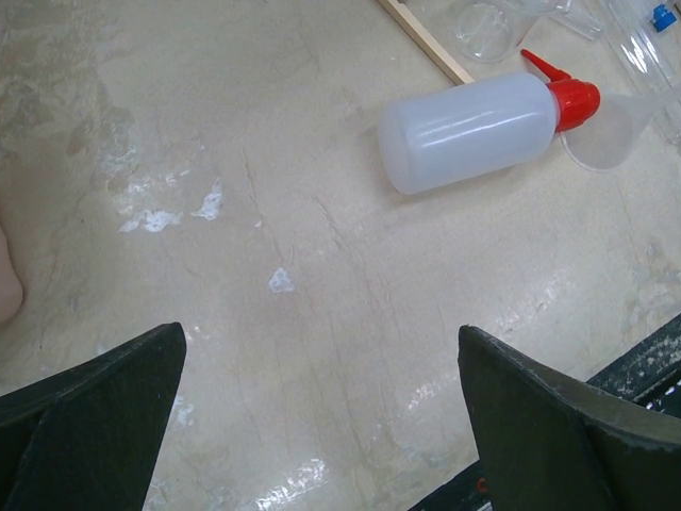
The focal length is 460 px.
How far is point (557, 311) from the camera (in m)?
0.335
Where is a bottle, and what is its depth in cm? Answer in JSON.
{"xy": [463, 132], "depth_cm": 27.8}
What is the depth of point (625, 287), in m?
0.343
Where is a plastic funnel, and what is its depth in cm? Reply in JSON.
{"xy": [600, 143], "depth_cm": 34.7}
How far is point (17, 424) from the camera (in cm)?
7.2
